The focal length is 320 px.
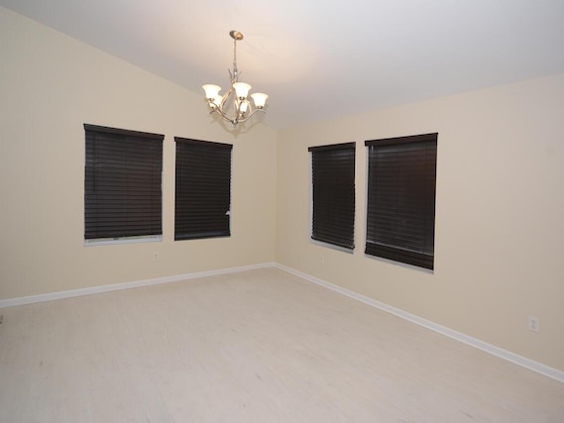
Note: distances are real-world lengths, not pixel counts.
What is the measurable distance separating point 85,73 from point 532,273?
515 centimetres

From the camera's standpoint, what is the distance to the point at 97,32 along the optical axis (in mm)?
3591

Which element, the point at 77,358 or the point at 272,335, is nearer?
the point at 77,358

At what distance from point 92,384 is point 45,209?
245 centimetres

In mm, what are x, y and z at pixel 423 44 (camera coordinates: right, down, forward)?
(1130, -1335, 2560)

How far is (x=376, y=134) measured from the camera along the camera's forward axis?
12.9ft

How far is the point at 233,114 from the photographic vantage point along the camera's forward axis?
4.97 metres

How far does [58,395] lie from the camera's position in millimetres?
2169

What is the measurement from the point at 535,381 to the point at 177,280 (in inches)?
165

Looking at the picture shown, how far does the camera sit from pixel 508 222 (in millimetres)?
2768

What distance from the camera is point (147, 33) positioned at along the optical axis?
3395mm

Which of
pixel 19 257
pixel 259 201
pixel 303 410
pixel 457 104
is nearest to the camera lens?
pixel 303 410

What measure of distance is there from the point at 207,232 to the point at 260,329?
222 centimetres

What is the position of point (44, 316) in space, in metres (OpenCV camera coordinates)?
(-2.51, 1.11, 3.43)

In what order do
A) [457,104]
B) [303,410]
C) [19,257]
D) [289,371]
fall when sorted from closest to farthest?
[303,410]
[289,371]
[457,104]
[19,257]

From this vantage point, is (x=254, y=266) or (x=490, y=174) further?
(x=254, y=266)

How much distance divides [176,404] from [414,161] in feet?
10.3

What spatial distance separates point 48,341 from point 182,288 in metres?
1.71

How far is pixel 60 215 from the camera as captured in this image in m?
3.92

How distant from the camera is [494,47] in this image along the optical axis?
2377mm

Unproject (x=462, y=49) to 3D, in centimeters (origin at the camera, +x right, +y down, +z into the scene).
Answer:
(140, -126, 249)

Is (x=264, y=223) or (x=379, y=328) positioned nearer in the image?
(x=379, y=328)

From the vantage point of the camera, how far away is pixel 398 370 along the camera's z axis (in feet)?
8.37
